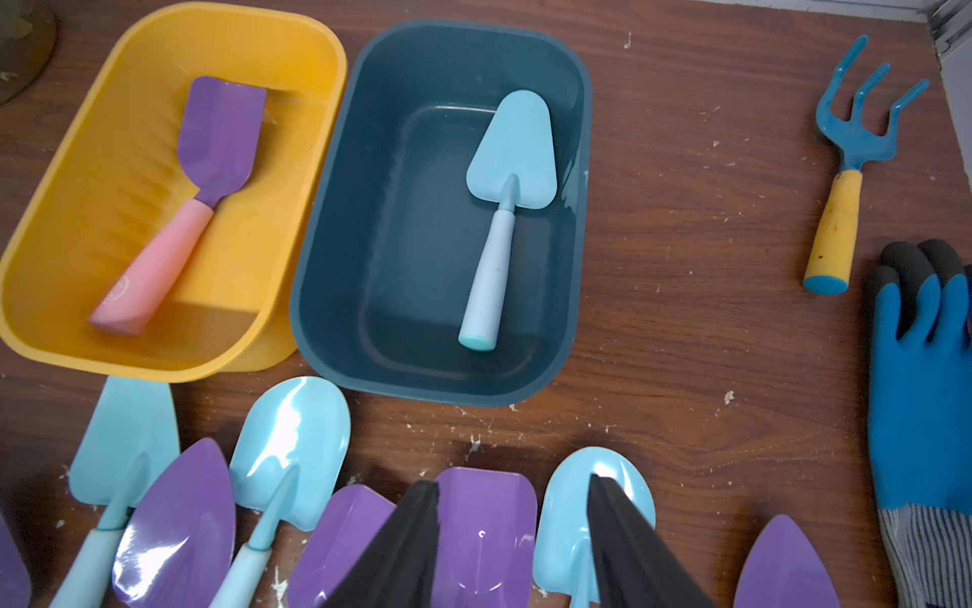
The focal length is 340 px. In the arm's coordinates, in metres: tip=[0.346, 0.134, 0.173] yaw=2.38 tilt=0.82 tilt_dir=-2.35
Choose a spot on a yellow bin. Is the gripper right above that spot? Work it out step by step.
Yellow bin: pixel (113, 188)
Where the gripper would land: (501, 466)
Gap right in the picture ≈ -0.285 m
Gap up in the picture ≈ 0.172 m
Picture right, in the arm's axes = (cos(yaw), sin(yaw)) = (cos(2.38), sin(2.38)) = (-0.724, 0.690)
Picture up, in the arm's axes = (-sin(yaw), cos(yaw)) = (-0.690, -0.724)
Move = gap right * picture right + gap up * picture up = -0.285 * (-0.724, 0.690) + 0.172 * (-0.690, -0.724) = (0.088, -0.321) m
Target = tip + move = (0.346, 0.134) + (0.088, -0.321) = (0.434, -0.187) m
Distance to move = sqrt(0.088^2 + (-0.321)^2) = 0.333 m
Lined up (within 0.02 m)? 0.333 >= 0.02, so no
